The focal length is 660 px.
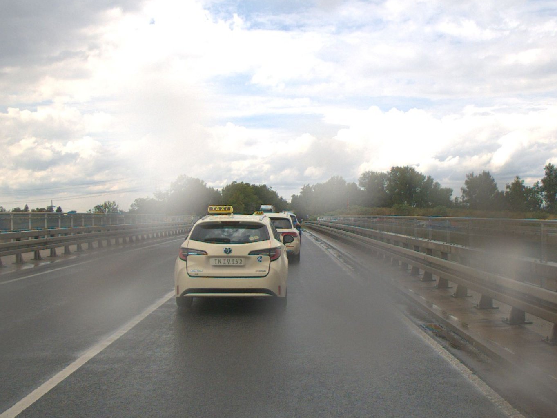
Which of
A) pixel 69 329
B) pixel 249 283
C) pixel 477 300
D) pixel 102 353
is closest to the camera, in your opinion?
pixel 102 353

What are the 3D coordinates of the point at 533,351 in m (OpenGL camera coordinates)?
(2.64, -1.41, -6.77)

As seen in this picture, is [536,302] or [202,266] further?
[202,266]

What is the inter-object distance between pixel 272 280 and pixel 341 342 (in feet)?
6.88

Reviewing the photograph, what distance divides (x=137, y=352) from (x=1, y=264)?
1101 cm

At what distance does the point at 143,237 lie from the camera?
3403cm

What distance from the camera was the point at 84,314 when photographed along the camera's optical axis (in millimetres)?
9708

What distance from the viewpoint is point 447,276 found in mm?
10994

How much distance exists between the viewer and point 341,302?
11095 mm

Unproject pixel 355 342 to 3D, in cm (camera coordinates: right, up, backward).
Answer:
(90, -150, -775)

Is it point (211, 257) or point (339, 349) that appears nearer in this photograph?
point (339, 349)

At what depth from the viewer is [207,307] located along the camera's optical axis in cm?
996

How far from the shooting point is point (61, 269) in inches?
684

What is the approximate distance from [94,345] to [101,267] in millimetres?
10408

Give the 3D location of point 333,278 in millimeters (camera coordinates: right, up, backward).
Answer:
(1263, -1539, -15247)

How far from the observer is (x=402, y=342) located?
764 centimetres

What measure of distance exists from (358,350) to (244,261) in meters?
2.75

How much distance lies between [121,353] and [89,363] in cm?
50

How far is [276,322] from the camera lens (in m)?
9.31

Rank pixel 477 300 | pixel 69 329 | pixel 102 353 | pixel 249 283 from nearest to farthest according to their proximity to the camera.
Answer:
pixel 102 353 → pixel 69 329 → pixel 249 283 → pixel 477 300

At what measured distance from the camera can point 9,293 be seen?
39.5ft

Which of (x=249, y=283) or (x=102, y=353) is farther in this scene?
(x=249, y=283)

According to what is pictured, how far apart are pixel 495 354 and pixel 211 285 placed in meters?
4.14
